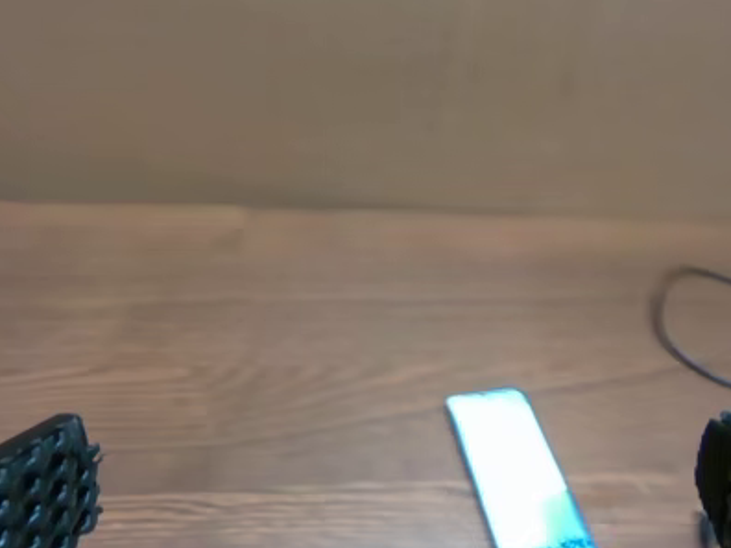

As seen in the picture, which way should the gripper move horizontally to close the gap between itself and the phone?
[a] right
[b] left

[a] right

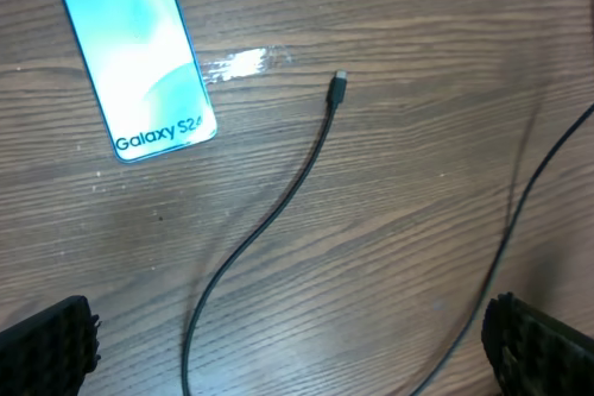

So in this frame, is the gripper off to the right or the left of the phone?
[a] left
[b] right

[b] right

